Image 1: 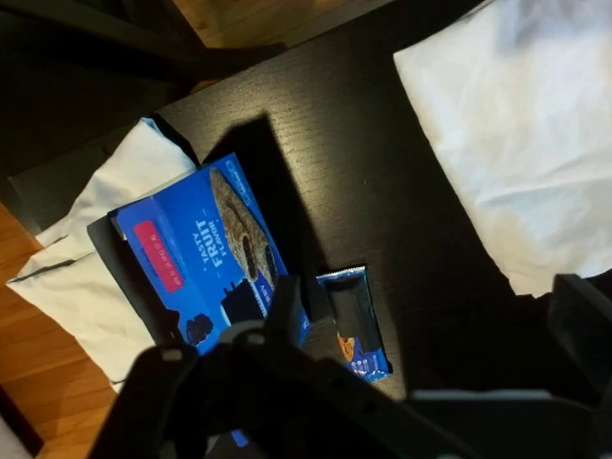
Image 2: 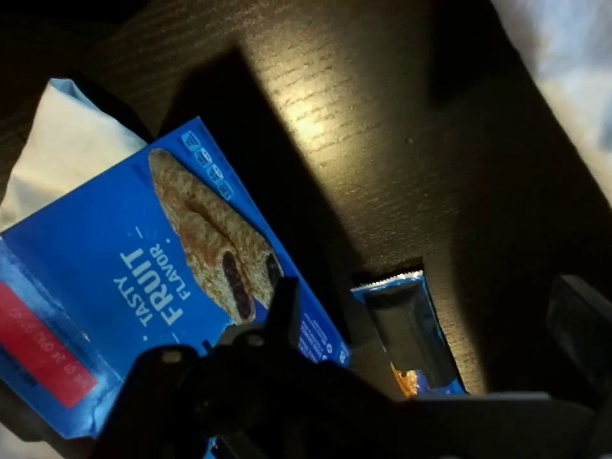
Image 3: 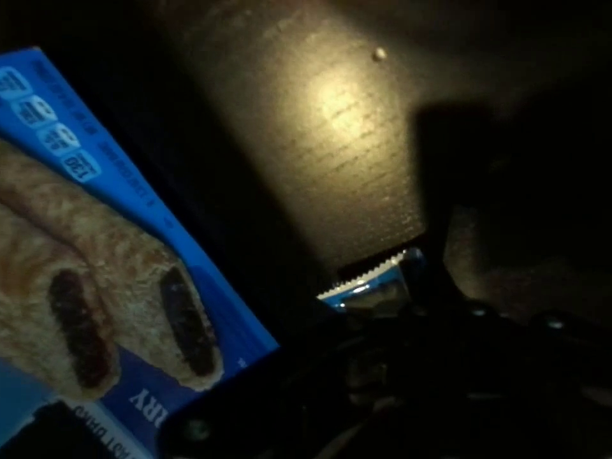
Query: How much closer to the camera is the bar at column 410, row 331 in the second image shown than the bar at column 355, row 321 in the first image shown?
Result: 163 mm
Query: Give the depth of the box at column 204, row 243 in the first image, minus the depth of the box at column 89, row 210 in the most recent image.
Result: 188 mm
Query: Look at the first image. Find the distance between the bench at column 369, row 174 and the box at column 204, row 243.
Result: About 167 mm
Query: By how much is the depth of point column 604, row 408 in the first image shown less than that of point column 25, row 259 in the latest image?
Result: 74 mm
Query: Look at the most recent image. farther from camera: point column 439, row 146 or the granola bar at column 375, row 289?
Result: The granola bar at column 375, row 289
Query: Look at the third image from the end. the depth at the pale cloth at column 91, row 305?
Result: About 520 mm
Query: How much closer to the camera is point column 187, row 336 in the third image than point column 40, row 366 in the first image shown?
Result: 1387 mm
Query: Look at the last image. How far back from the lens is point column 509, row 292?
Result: About 174 mm
